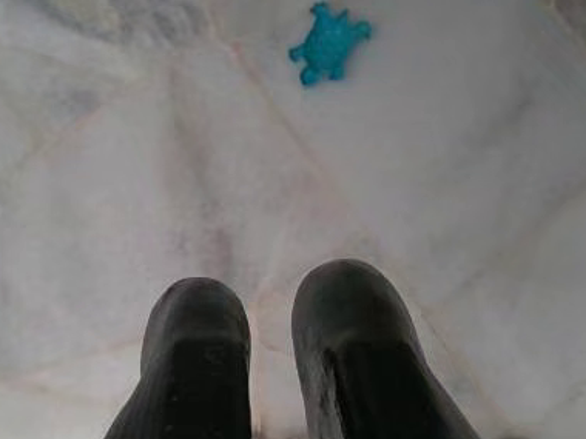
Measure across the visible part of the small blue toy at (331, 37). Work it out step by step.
Physical size ≈ 8.9 cm
Edge pixels: (307, 85), (346, 11)
Size in the image = sqrt((346 - 307)^2 + (85 - 11)^2) = 84 px
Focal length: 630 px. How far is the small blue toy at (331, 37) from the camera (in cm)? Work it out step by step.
Depth = focal length * physical size / size in the image = 630 * 8.9 / 84 = 66.8 cm
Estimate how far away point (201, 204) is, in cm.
70.9
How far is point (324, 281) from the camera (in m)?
0.094
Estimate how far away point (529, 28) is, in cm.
65.1
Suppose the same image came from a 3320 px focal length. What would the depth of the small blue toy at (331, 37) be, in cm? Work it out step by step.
Depth = focal length * physical size / size in the image = 3320 * 8.9 / 84 = 351.8 cm
